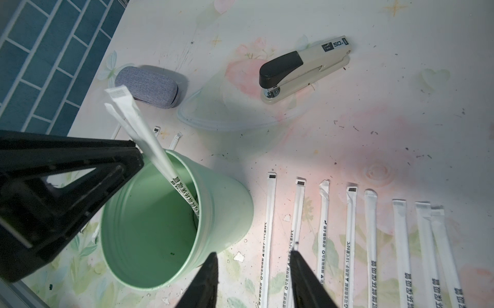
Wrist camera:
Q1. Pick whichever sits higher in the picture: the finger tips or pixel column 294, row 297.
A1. the finger tips

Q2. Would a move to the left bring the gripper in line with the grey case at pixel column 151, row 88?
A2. yes

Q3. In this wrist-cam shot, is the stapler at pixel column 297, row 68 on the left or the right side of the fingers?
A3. right

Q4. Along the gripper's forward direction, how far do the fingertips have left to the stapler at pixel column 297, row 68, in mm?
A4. 233 millimetres

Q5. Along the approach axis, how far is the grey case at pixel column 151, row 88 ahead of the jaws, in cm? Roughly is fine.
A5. 31 centimetres

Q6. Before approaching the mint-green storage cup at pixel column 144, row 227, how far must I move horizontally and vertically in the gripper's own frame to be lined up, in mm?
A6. 119 millimetres to the left, 62 millimetres down

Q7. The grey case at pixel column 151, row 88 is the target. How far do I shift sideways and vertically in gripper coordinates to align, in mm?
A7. 200 millimetres to the left, 53 millimetres up

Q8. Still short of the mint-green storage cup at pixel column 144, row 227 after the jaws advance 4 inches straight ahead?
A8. no

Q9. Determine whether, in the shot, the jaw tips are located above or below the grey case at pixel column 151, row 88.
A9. below

